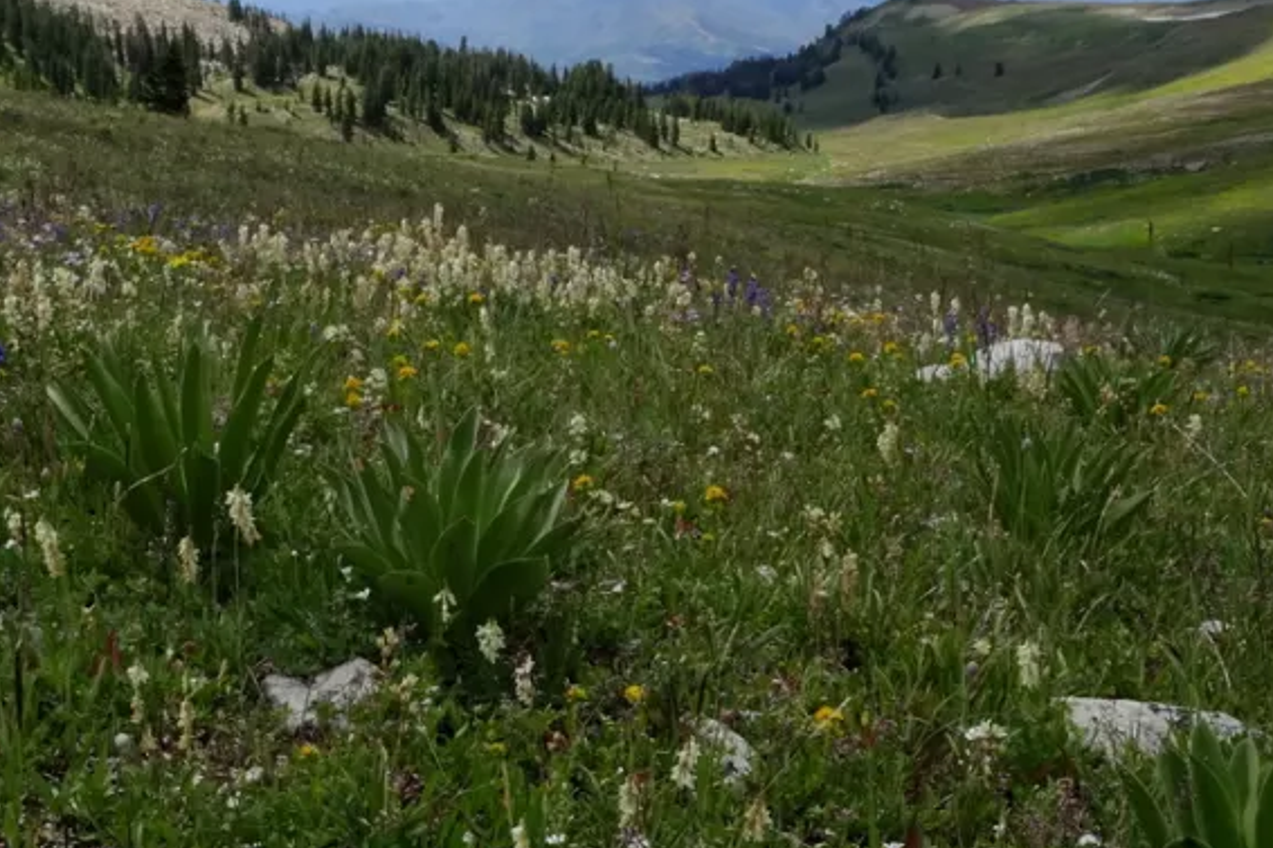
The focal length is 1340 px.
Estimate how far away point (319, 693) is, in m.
3.988
